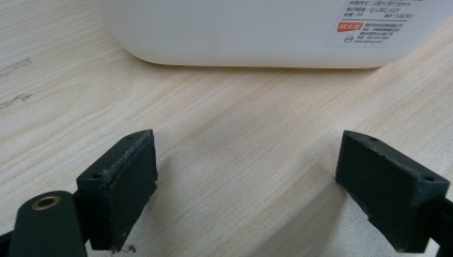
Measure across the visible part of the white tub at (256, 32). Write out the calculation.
Actual size ≈ 18.4 cm
Edges: (112, 34), (431, 34)
Size in the image = 431 - 112 = 319 px
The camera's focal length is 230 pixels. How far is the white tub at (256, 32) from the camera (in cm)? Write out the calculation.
Distance = focal length × actual size / size in the image = 230 × 18.4 / 319 = 13.3 cm
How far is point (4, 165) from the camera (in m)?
0.135
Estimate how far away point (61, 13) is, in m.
0.196
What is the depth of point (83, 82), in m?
0.163
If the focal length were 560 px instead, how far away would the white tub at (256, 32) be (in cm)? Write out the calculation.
Distance = focal length × actual size / size in the image = 560 × 18.4 / 319 = 32.3 cm
